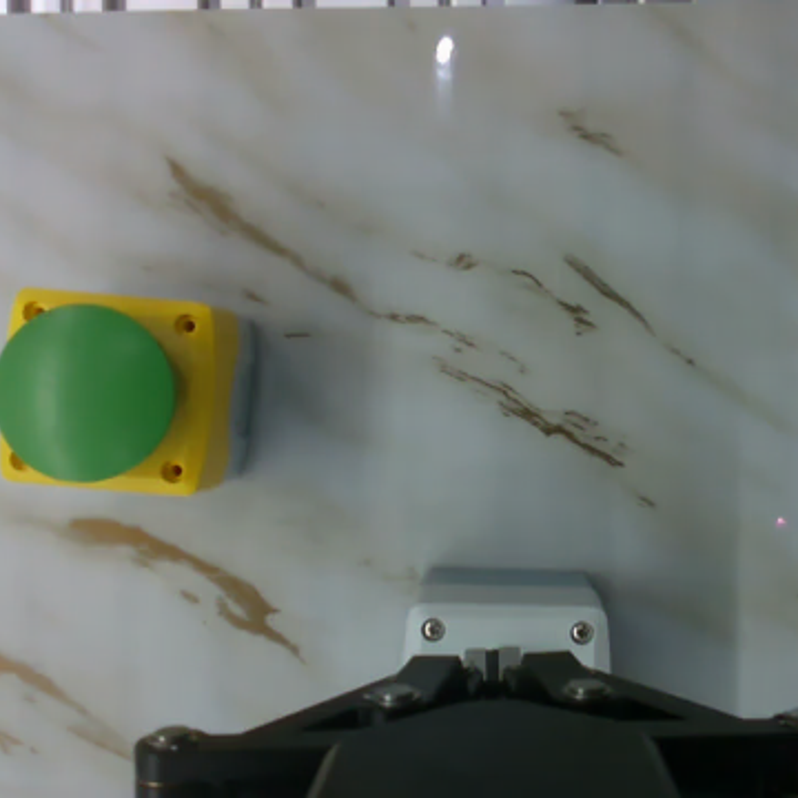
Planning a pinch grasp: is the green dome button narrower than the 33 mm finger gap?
no
